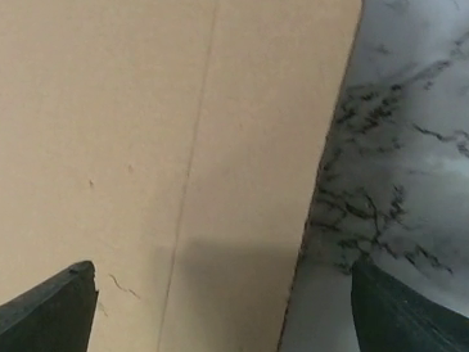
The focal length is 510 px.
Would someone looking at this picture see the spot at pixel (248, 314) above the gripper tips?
No.
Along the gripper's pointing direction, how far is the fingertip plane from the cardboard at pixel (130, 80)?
67 millimeters.
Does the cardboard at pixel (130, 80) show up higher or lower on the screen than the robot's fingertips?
Higher.
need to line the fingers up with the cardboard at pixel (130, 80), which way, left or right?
Left.
